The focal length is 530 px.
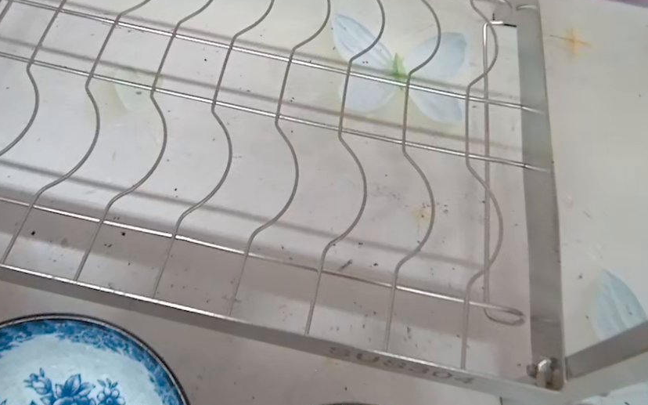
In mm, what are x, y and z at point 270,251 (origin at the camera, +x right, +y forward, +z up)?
(-33, 314, -25)

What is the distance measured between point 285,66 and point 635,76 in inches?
10.53

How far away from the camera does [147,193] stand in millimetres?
319

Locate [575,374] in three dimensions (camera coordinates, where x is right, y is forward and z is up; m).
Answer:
(0.103, 0.231, -0.064)

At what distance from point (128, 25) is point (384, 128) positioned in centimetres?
19.8

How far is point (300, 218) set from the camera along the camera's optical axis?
0.324 m

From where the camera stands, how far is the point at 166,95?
0.347 m

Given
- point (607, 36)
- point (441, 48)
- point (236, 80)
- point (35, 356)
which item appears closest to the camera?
point (35, 356)

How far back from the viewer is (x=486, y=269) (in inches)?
12.61

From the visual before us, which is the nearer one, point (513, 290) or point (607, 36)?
point (513, 290)

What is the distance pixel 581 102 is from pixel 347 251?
0.209 metres

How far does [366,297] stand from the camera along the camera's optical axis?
1.021ft

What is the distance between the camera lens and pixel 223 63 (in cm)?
36.1

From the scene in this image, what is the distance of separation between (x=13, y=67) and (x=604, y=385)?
38.0cm

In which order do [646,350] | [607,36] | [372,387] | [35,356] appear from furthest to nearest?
1. [607,36]
2. [372,387]
3. [35,356]
4. [646,350]

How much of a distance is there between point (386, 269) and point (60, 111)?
9.04 inches

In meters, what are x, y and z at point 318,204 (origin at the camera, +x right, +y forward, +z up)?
(-0.005, 0.329, 0.000)

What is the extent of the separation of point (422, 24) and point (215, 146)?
0.185 m

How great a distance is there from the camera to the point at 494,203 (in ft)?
1.123

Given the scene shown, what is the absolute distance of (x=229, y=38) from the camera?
1.215 ft

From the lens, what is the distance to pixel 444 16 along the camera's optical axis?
0.405m

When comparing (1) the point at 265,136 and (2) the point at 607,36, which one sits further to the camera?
(2) the point at 607,36

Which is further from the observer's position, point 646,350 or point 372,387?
point 372,387
